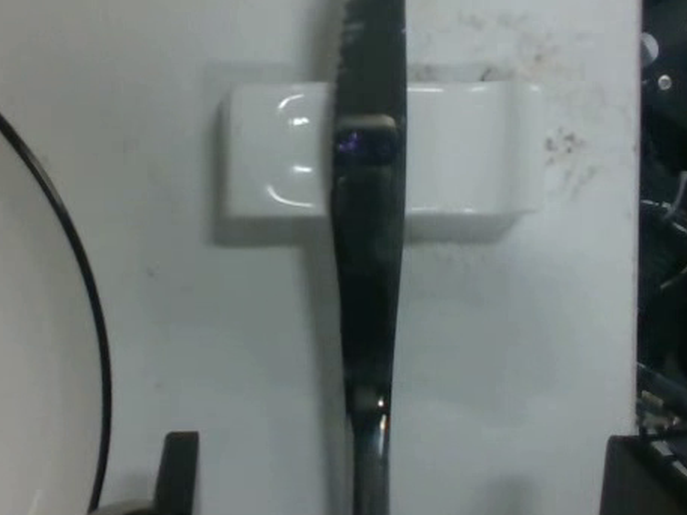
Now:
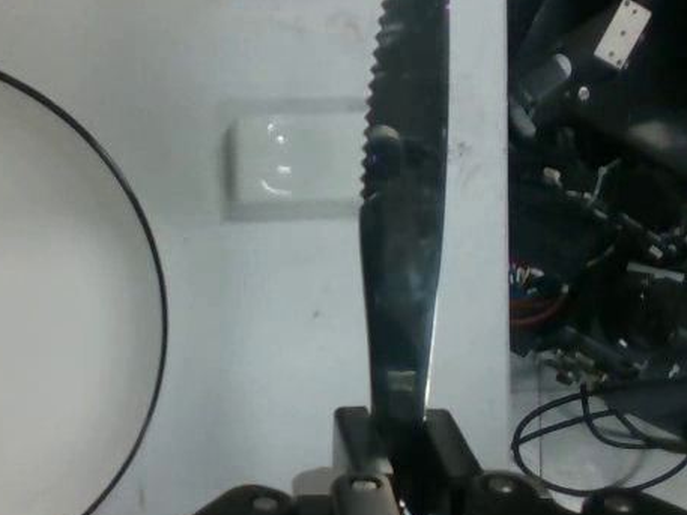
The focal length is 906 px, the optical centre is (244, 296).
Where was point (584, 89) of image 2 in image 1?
[665, 77]
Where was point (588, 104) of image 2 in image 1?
[670, 95]
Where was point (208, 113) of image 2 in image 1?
[189, 82]
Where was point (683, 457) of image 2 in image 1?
out of view
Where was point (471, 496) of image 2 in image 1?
on the gripper
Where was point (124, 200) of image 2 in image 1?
[57, 211]
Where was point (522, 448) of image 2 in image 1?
hidden
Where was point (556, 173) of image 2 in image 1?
hidden
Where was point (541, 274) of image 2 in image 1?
hidden
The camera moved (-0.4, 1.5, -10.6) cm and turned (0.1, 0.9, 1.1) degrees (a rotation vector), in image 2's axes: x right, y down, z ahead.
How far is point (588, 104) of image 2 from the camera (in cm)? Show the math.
In image 1: (670, 95)
Lens distortion: small
With the camera's turn undone = (670, 95) rotated by (-0.1, -0.9, -1.1) degrees = (649, 90)
Shift in x = 649 - 588 = 61 px
Pixels from centre = 649 - 244 = 405 px
Depth = (focal length × move right - pixels from centre × move ahead) / shift = (906 × (-0.4) - 405 × (-10.6)) / 61 = (-362.4 - (-4293)) / 61 = 3930.6 / 61 = 64.4 cm
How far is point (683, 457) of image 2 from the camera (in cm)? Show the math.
In image 1: out of view, so can't triangulate
Depth ≈ 92.8 cm
